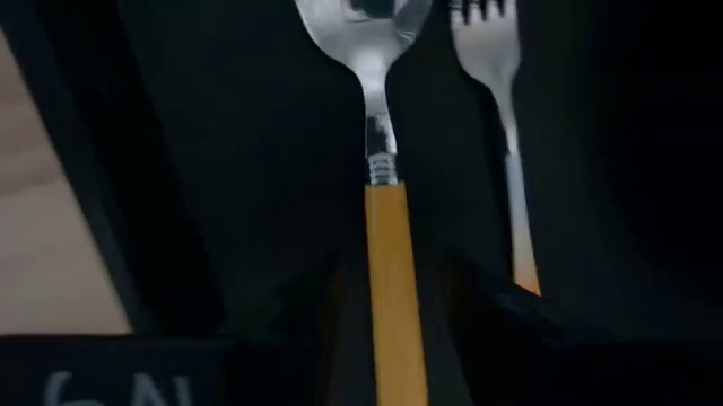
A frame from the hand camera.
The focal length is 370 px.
Question: Point to the spoon, then give the depth in inches.
Answer: (384,169), 4 inches

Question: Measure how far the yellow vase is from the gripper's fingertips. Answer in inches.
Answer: No yellow vase in this image

Question: Locate a fork and estimate the distance from the camera (inches).
Answer: (508,169), 5 inches

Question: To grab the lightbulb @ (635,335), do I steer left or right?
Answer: Not found

